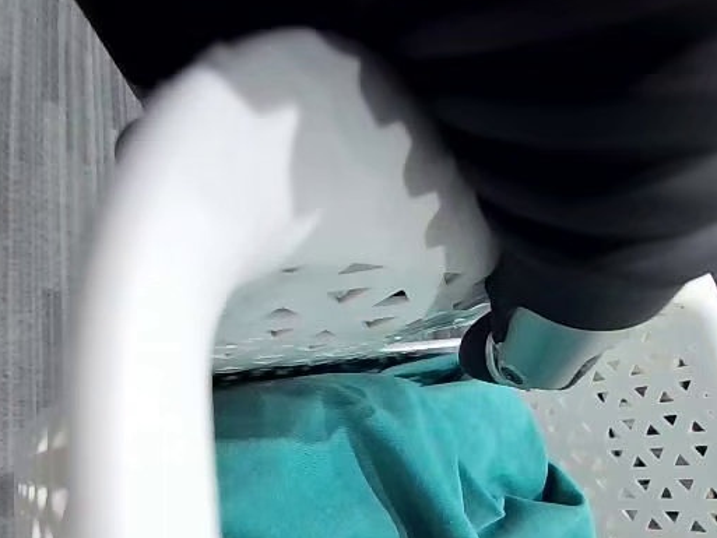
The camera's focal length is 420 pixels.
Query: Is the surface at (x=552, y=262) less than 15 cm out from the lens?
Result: yep
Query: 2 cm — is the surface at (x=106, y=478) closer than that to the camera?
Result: nope
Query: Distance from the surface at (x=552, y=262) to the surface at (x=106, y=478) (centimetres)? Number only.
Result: 6.2
